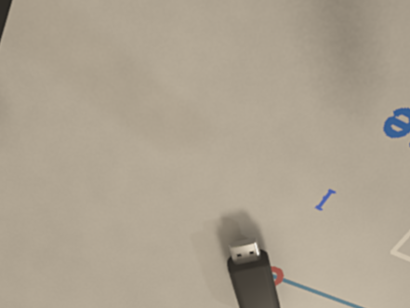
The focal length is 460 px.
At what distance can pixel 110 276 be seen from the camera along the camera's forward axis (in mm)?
142

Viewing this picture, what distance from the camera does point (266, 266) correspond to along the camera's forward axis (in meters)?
0.133

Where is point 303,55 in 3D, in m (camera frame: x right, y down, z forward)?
(0.023, -0.023, 0.109)

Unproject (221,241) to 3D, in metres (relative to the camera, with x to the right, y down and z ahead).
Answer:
(0.005, 0.026, 0.137)

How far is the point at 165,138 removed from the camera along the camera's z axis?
0.390ft

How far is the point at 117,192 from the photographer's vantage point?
127 mm

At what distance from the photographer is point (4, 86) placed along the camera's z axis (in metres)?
0.110

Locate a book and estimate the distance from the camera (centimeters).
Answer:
[219, 144], 12.0 centimeters

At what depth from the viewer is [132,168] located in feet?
0.403

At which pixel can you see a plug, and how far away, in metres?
(253, 284), 0.135 metres

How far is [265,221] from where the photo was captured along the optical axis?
0.438 ft

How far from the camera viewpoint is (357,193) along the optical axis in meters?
0.130
